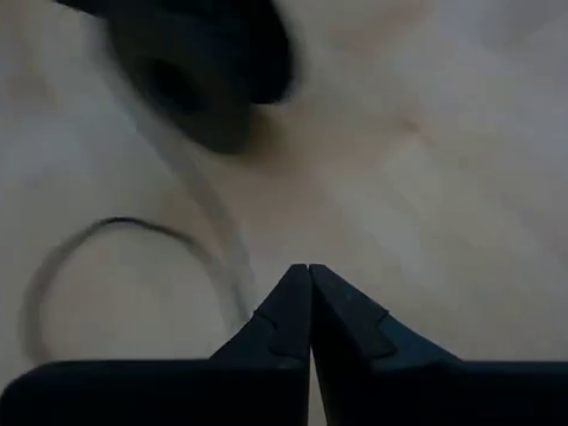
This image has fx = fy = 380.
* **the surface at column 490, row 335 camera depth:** 12.4 cm.
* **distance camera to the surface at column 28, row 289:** 17.3 cm.
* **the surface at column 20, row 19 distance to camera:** 24.7 cm.
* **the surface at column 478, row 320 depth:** 12.6 cm.
